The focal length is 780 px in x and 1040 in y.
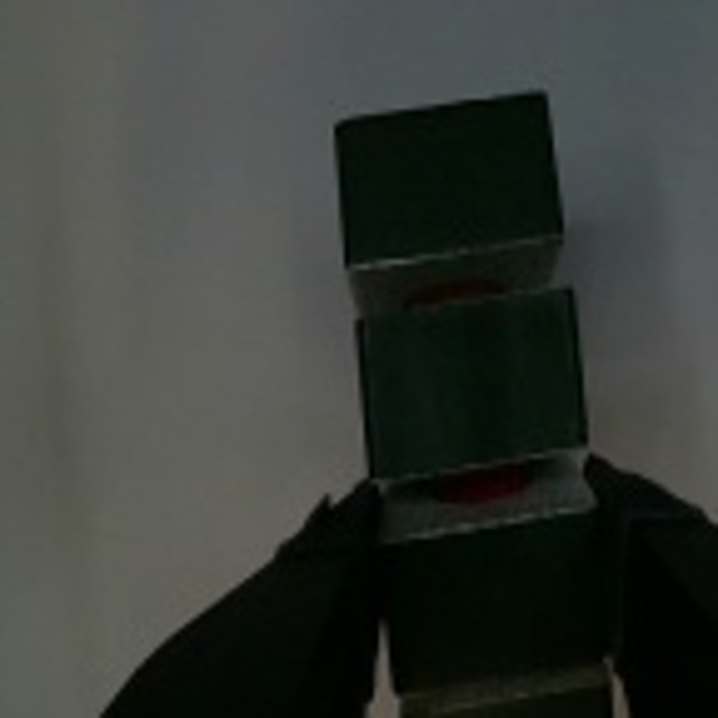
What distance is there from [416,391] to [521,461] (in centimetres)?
1.8

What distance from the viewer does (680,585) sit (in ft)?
0.300

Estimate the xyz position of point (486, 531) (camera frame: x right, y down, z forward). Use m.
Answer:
(0.019, 0.019, 0.113)

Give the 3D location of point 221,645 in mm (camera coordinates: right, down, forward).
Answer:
(-15, 24, 89)

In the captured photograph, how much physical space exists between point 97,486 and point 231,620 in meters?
0.120

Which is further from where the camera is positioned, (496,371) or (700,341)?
(700,341)

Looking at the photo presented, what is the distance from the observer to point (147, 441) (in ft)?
0.656

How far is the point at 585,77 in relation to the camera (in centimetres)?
17.3

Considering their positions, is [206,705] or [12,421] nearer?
[206,705]

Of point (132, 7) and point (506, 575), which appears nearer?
point (506, 575)

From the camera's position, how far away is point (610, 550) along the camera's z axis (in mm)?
117

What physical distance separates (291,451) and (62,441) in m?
0.060

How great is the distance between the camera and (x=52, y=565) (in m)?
0.207

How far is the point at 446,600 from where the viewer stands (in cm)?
11.4

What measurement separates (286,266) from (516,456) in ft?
0.286

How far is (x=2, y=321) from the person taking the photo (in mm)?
208

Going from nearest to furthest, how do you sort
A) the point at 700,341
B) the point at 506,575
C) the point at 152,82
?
the point at 506,575 < the point at 700,341 < the point at 152,82

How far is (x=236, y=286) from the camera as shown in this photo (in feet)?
0.634

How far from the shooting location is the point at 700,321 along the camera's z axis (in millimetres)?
168

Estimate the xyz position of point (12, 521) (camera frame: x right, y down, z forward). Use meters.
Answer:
(-0.089, 0.032, 0.210)

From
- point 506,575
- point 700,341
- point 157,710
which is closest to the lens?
point 157,710

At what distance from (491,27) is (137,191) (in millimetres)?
90

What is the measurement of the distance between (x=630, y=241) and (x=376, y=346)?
7.7cm
